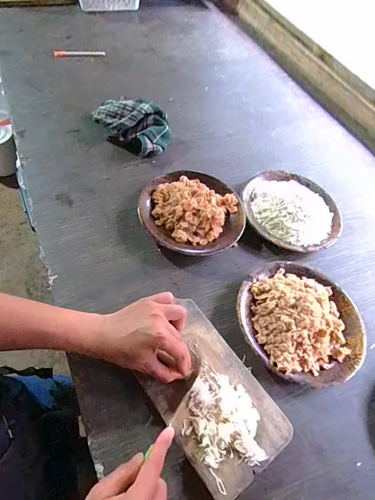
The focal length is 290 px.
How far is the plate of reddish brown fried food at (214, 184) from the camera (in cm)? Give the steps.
Edges: (137, 211), (245, 211)
True size ≈ 19.5 cm
Apparent size = 245 − 137 = 108 px
Distance = focal length × true size / apparent size = 290 × 19.5 / 108 = 52.4 cm
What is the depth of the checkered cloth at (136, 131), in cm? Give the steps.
Edges: (97, 107), (169, 143)
True size ≈ 16.9 cm
Apparent size = √((169 − 97)² + (143 − 107)²) = 80 px
Distance = focal length × true size / apparent size = 290 × 16.9 / 80 = 61.3 cm
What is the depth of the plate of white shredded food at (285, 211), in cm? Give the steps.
Edges: (245, 213), (340, 214)
True size ≈ 17.7 cm
Apparent size = √((340 − 245)² + (214 − 213)²) = 95 px
Distance = focal length × true size / apparent size = 290 × 17.7 / 95 = 54.0 cm
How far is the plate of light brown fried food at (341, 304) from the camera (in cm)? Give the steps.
Edges: (239, 324), (364, 324)
True size ≈ 18.6 cm
Apparent size = 364 − 239 = 125 px
Distance = focal length × true size / apparent size = 290 × 18.6 / 125 = 43.2 cm
